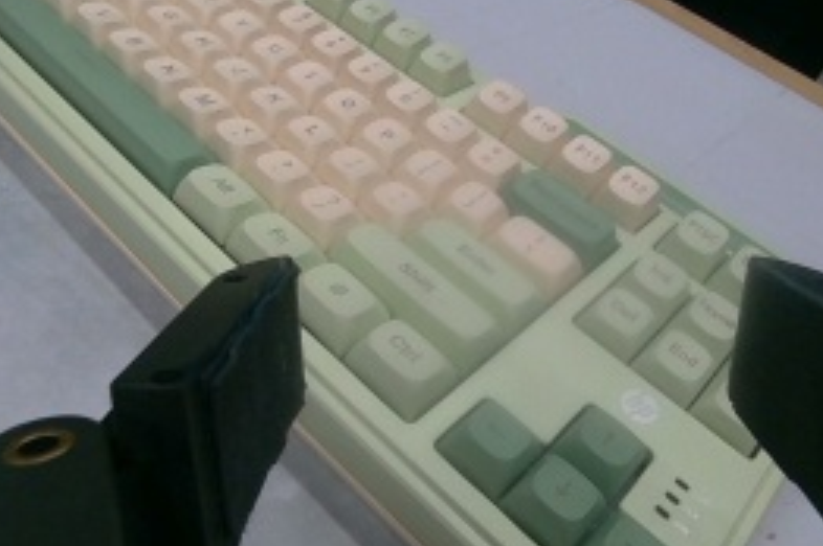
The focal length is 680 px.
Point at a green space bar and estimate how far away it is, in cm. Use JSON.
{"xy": [152, 139], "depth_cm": 19.2}
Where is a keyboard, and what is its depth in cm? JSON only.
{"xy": [259, 117], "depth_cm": 21.3}
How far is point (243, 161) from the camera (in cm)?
19.7
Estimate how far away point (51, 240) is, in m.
0.193
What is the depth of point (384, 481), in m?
0.153
